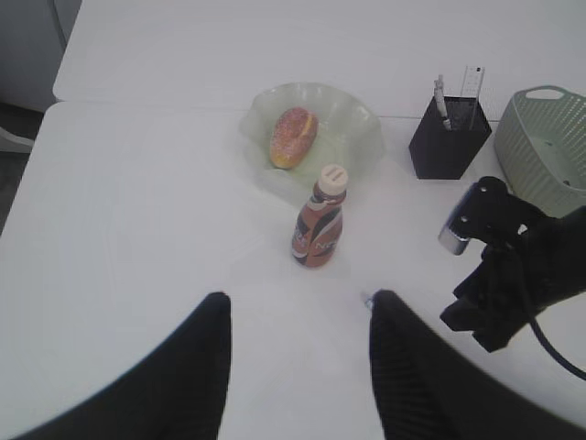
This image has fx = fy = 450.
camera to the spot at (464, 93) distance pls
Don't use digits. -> Eight hundred thirty-seven millimetres
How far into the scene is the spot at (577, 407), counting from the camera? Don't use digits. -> Five hundred thirty-two millimetres
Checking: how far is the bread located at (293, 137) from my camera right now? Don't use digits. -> Six hundred sixty millimetres
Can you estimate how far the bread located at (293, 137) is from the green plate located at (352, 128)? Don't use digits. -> One hundred twenty-two millimetres
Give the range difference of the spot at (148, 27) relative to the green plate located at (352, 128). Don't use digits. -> One hundred twenty-five millimetres
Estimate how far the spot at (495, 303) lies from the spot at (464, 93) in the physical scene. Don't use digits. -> Five hundred thirty-five millimetres
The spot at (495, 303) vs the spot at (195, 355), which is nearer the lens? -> The spot at (195, 355)
